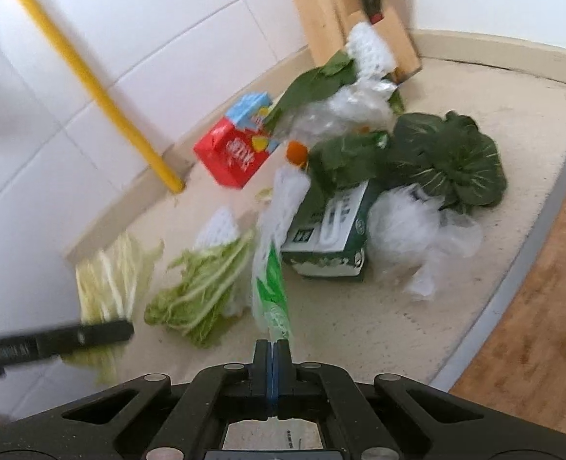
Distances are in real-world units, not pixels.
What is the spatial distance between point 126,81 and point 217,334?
0.363 m

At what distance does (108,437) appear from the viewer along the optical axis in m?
0.054

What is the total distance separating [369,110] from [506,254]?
0.175 meters

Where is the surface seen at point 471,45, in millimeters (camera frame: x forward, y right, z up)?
(392, 246, 251)

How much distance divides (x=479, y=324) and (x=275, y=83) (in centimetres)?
49.1

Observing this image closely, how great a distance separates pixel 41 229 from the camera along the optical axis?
0.422 metres

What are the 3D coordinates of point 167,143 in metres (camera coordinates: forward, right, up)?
(0.506, -0.167, 0.129)

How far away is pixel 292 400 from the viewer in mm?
84

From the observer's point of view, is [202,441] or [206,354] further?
[206,354]

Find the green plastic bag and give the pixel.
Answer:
(270, 292)

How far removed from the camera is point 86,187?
449 millimetres

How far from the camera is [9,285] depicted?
0.407 meters

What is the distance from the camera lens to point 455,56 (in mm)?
425

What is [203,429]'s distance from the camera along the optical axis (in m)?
0.060

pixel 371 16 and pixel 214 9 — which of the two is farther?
pixel 214 9

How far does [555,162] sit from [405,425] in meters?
0.303

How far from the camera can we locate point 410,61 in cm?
43.8

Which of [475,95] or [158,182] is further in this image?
[158,182]
